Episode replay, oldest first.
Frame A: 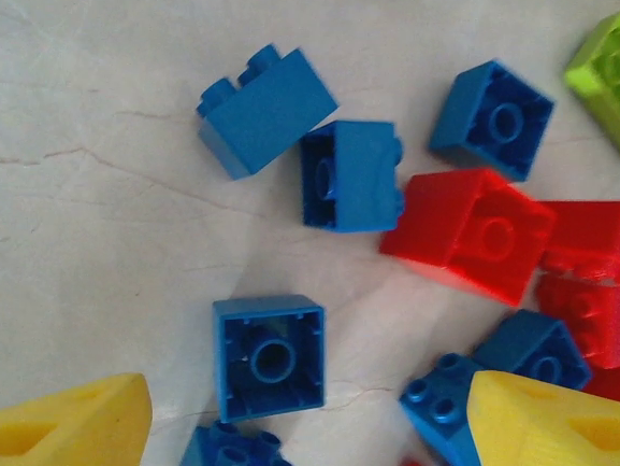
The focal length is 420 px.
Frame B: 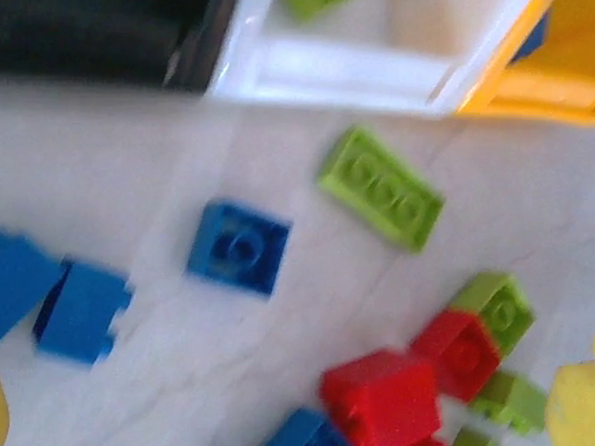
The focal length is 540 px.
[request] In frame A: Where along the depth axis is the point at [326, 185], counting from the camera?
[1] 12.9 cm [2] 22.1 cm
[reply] [1] 12.9 cm
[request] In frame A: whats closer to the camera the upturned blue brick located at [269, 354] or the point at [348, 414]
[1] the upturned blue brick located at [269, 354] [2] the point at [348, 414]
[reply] [1] the upturned blue brick located at [269, 354]
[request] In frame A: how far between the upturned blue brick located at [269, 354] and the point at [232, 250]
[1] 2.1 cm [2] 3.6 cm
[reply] [2] 3.6 cm
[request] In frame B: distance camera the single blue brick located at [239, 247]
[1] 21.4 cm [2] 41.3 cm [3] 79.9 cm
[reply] [1] 21.4 cm
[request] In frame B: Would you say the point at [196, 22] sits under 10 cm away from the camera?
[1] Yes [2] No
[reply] [2] No
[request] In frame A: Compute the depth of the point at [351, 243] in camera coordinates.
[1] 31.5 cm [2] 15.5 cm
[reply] [2] 15.5 cm
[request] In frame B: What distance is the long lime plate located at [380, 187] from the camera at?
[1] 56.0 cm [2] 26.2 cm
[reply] [2] 26.2 cm
